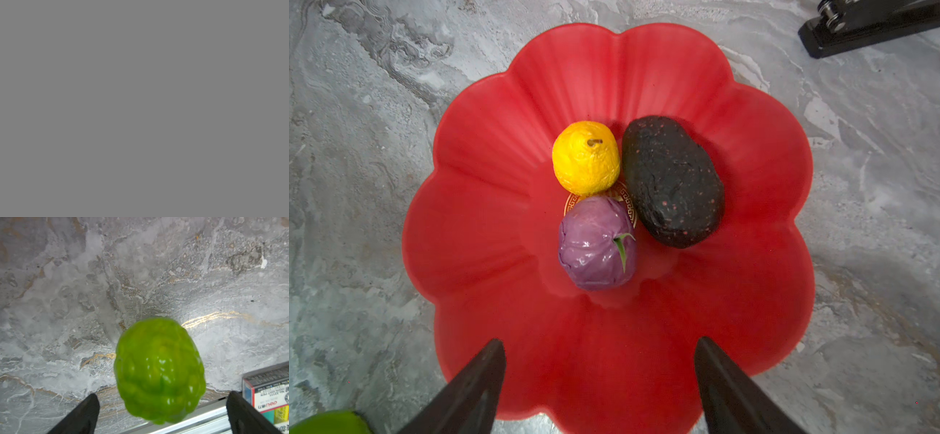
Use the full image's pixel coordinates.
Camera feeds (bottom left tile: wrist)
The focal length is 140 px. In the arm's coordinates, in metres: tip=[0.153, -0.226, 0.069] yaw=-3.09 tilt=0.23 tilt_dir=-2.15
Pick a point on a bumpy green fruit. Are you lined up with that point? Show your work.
Bumpy green fruit: at (159, 371)
Going straight down, the gripper lands at: (161, 400)
Error right in the image ≈ -0.003 m
Error up in the image ≈ 0.026 m
Image right, in the arm's axes = (cos(yaw), sin(yaw)) = (cos(-3.09), sin(-3.09)) = (-0.999, -0.052)
Image up, in the arm's axes = (-sin(yaw), cos(yaw)) = (0.052, -0.999)
Move = error right × image right + error up × image up = -0.003 × (-0.999, -0.052) + 0.026 × (0.052, -0.999) = (0.004, -0.026) m
Goal = tip + move = (0.153, -0.226) + (0.004, -0.026) = (0.157, -0.252) m
Distance to move = √(0.004² + (-0.026)²) = 0.026 m
Lined up (within 0.02 m)? 0.026 ≥ 0.02, so no
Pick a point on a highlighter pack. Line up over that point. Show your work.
Highlighter pack: at (282, 392)
Going straight down, the gripper lands at: (161, 400)
Error right in the image ≈ 0.154 m
Error up in the image ≈ -0.049 m (as if seen from straight overhead; perspective puts the point's pixel above the landing spot)
Image right, in the arm's axes = (cos(yaw), sin(yaw)) = (cos(-3.09), sin(-3.09)) = (-0.999, -0.052)
Image up, in the arm's axes = (-sin(yaw), cos(yaw)) = (0.052, -0.999)
Move = error right × image right + error up × image up = 0.154 × (-0.999, -0.052) + (-0.049) × (0.052, -0.999) = (-0.156, 0.041) m
Goal = tip + move = (0.153, -0.226) + (-0.156, 0.041) = (-0.003, -0.185) m
Distance to move = √((-0.156)² + 0.041²) = 0.161 m
Lined up before moving (within 0.02 m)? 0.161 ≥ 0.02, so no
